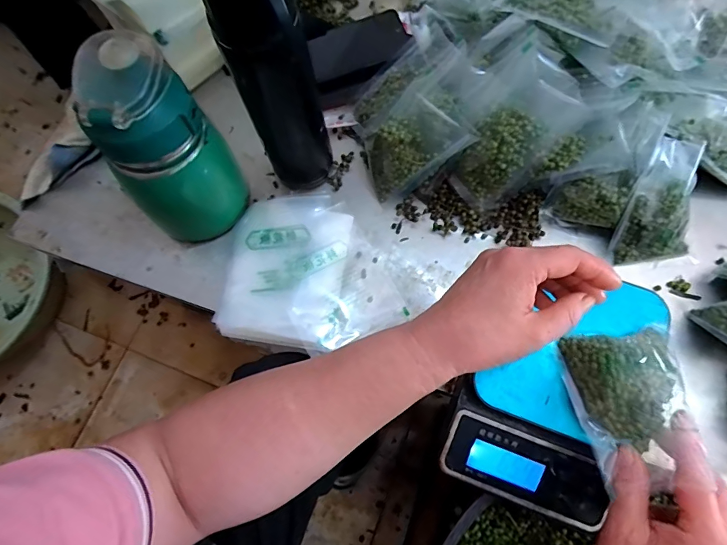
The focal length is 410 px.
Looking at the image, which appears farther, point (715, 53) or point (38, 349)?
point (38, 349)

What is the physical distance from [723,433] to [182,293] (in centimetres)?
55.3

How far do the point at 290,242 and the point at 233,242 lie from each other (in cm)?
6.3

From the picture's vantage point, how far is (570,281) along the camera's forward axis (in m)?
0.299

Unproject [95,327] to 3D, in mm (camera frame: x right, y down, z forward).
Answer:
(-576, 119, 891)

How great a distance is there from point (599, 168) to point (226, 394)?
0.385 metres

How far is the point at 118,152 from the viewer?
0.316m

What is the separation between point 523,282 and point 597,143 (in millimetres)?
216

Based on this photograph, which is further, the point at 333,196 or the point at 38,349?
the point at 38,349

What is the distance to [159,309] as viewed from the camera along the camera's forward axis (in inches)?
35.76

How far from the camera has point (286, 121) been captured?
38.5 centimetres

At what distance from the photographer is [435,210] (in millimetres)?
449

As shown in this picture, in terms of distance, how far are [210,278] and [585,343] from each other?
0.364m

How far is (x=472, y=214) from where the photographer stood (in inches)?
17.21

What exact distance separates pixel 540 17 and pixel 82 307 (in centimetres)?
97.7

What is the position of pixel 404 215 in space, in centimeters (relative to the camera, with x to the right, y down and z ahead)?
(4.5, -6.2, 45.1)

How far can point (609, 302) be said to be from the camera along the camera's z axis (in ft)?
1.197

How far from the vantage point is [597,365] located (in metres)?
0.325

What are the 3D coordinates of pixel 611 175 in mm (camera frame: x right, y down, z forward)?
(233, -92, 390)

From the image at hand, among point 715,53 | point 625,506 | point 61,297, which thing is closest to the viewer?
point 625,506

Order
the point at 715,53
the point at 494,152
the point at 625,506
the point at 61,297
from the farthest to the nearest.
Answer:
the point at 61,297, the point at 715,53, the point at 494,152, the point at 625,506

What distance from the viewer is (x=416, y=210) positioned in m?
0.450

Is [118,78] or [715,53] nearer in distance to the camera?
[118,78]
